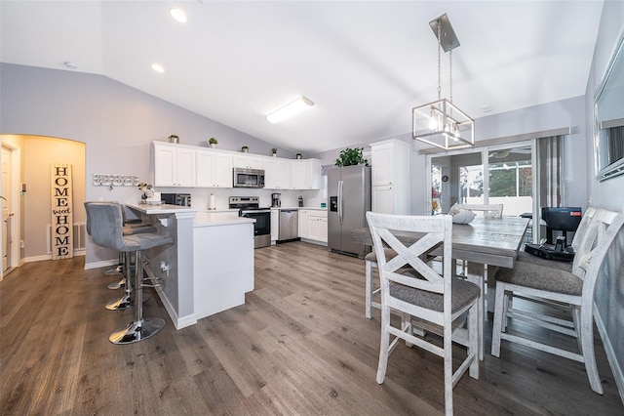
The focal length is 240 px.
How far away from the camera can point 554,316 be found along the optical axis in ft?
7.04

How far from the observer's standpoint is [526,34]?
214 cm

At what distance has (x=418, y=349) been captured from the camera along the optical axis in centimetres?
177

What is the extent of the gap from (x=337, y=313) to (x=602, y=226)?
1.97m

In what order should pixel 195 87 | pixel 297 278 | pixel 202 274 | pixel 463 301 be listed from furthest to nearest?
1. pixel 195 87
2. pixel 297 278
3. pixel 202 274
4. pixel 463 301

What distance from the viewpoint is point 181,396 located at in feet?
4.41

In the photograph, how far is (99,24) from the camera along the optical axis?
2.85 meters

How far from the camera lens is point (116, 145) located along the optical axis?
13.4 feet

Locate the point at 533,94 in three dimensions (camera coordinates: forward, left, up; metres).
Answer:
(3.03, -2.79, 1.43)

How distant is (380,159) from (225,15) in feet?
9.99

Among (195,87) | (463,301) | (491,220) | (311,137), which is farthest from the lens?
(311,137)

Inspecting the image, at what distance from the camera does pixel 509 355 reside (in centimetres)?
166

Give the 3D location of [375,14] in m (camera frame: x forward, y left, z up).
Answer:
(2.15, -0.57, 1.73)

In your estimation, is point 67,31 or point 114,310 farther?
point 67,31

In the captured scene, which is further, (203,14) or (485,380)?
(203,14)

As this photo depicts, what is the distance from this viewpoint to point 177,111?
4.71 meters

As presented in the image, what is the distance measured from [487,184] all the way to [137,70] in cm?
568

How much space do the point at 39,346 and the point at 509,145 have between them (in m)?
5.58

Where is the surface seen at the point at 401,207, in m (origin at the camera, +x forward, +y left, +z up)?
(4.34, -1.61, 0.01)

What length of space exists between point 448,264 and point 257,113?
4324 mm

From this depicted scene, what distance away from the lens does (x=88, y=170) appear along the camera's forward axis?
386 centimetres

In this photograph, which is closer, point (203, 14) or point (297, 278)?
point (203, 14)

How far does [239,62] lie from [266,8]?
984mm
